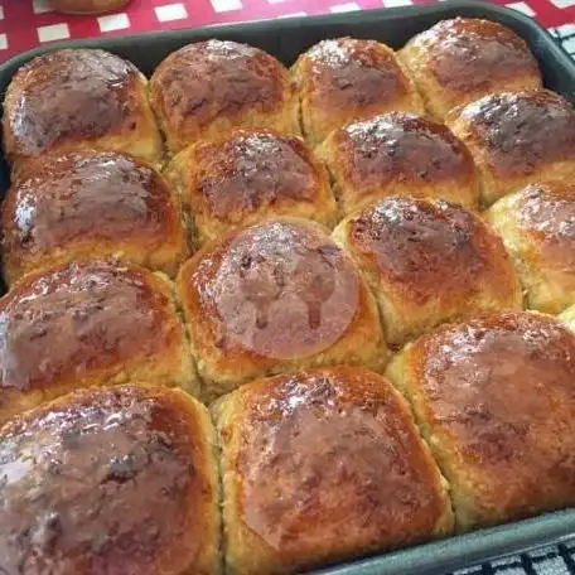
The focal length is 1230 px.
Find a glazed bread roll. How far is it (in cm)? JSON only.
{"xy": [275, 304], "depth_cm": 44.0}
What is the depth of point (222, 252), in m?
0.461
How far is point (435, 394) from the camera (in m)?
0.427
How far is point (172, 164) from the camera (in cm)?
52.3
